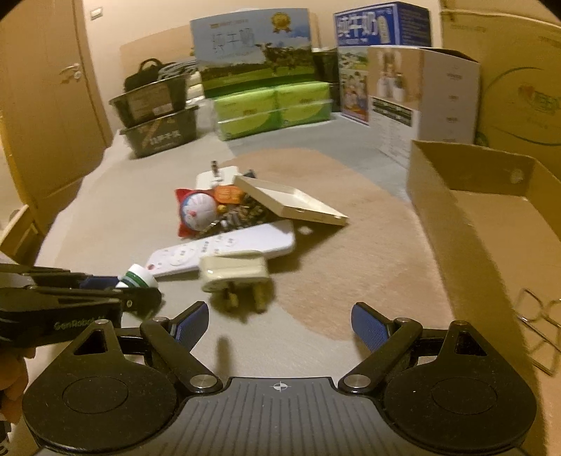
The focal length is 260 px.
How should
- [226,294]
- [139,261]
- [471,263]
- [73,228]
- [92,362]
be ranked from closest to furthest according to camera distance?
[92,362] → [471,263] → [226,294] → [139,261] → [73,228]

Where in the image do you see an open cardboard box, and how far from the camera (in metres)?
[498, 225], 0.221 metres

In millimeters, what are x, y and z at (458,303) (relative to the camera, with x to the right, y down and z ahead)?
(127, 43, 152)

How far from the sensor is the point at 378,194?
29.4 centimetres

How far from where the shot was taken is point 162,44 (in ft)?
3.688

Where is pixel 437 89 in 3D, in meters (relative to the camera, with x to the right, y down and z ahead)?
(0.206, -0.199, 0.254)

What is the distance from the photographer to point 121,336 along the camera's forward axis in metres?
0.078

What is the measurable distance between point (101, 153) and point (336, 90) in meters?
1.601

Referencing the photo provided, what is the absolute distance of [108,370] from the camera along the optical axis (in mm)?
53

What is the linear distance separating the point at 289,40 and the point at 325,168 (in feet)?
1.233

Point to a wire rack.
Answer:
(540, 330)

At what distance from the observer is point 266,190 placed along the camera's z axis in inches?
9.16

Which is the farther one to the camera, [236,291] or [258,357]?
[236,291]

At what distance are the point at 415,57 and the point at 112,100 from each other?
0.611m

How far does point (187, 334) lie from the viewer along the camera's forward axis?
10.3 centimetres

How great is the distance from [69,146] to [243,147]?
1.649m

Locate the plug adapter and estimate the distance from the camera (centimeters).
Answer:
(235, 275), 17.2 centimeters

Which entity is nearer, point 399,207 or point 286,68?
point 399,207

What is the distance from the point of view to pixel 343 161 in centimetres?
37.5

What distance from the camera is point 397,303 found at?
0.178 metres

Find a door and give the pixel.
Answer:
(49, 105)
